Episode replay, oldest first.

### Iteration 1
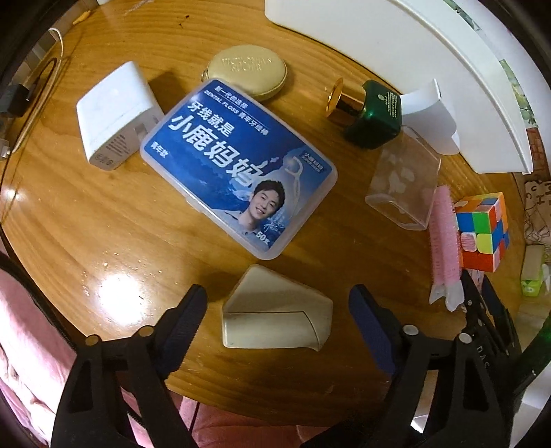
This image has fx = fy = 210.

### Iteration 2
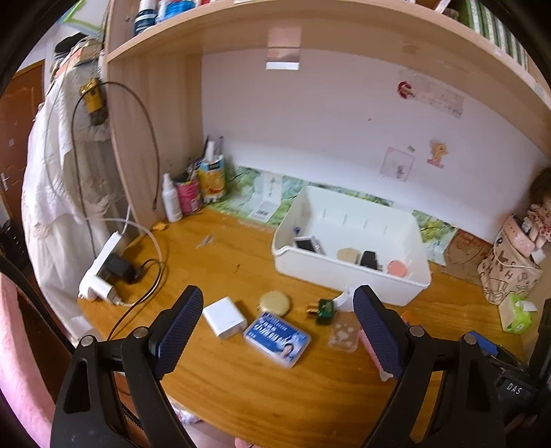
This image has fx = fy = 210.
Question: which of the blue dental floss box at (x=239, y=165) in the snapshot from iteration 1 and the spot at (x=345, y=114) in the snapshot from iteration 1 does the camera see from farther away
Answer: the spot at (x=345, y=114) in the snapshot from iteration 1

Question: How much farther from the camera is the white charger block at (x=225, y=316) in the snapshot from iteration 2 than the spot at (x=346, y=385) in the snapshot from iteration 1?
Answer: 6.8 in

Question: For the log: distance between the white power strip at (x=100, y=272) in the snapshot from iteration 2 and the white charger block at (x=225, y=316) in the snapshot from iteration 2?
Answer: 11.4 in

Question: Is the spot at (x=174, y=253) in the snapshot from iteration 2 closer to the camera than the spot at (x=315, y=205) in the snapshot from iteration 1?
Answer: no

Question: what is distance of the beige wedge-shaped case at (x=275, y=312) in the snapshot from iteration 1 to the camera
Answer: 4.1 in

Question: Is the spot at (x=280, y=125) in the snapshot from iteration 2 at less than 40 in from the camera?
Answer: yes

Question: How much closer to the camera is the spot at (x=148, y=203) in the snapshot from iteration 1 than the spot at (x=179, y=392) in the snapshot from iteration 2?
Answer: 4.3 in

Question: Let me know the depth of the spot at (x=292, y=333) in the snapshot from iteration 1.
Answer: 4.0 in

